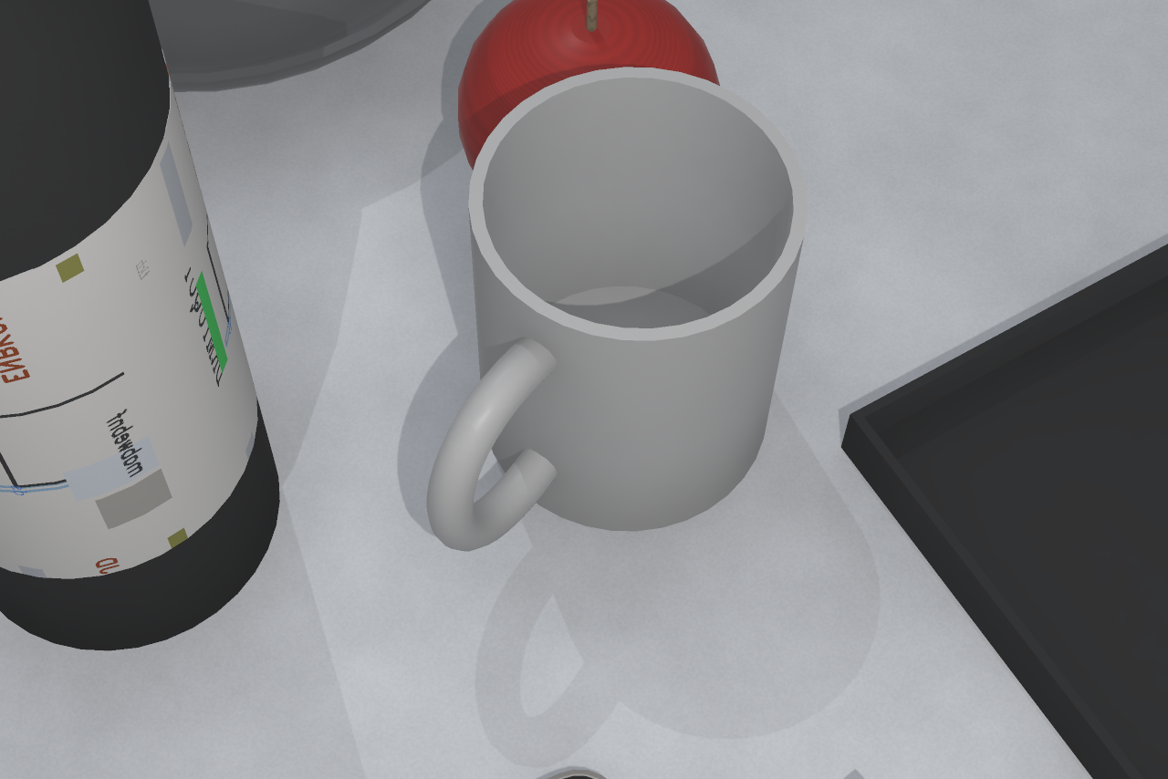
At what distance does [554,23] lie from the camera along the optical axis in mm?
450

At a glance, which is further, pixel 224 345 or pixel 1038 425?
pixel 1038 425

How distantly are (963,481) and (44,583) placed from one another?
8.57 inches

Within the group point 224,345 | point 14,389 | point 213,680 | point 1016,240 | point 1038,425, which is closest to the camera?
point 14,389

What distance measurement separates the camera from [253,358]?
0.47m

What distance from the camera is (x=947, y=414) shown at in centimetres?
46.3

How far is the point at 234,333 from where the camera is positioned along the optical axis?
38.7 cm

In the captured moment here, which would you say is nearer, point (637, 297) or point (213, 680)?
point (213, 680)

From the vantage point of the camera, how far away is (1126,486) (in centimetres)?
45.4

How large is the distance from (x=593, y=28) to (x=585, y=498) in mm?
114

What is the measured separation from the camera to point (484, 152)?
0.40 m

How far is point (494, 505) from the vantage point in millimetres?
420

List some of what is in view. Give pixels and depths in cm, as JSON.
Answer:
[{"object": "mug", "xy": [629, 249], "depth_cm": 46.6}]

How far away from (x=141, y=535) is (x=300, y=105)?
16.7 centimetres

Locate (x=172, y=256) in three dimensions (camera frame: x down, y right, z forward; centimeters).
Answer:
(-2.4, -7.5, 33.6)

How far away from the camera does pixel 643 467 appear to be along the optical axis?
421 mm

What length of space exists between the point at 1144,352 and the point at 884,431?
73 millimetres

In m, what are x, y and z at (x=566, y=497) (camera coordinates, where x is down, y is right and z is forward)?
(0.026, -0.004, 0.440)
